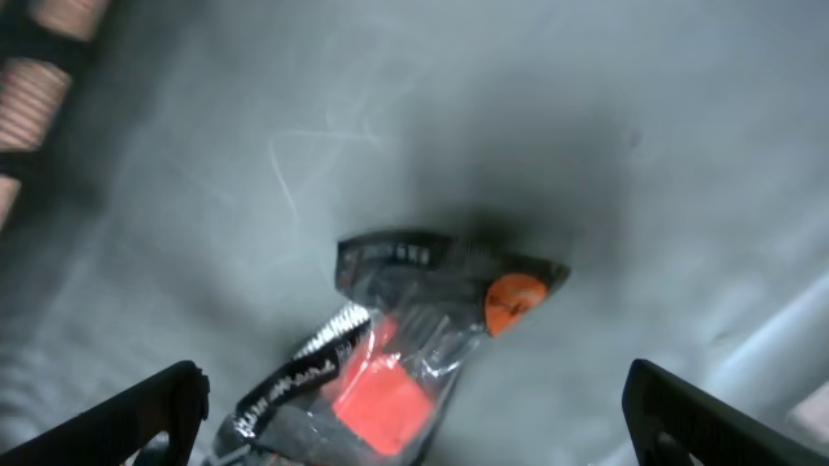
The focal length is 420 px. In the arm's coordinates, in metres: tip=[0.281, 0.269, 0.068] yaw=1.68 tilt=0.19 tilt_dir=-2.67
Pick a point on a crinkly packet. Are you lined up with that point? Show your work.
Crinkly packet: pixel (387, 339)
Spot straight below the gripper: (417, 329)
Error right in the image ~ -0.008 m
Error up in the image ~ -0.004 m
Image right, in the arm's axes = (cos(yaw), sin(yaw)) = (cos(1.68), sin(1.68)) = (-0.109, 0.994)
Image up, in the arm's axes = (-sin(yaw), cos(yaw)) = (-0.994, -0.109)
Move = error right * image right + error up * image up = -0.008 * (-0.109, 0.994) + (-0.004) * (-0.994, -0.109) = (0.005, -0.008) m
New position = tip + move = (0.281, 0.269) + (0.005, -0.008) = (0.286, 0.261) m
Distance to move = sqrt(0.005**2 + (-0.008)**2) = 0.009 m
Lined up (within 0.02 m)? 0.009 < 0.02, so yes
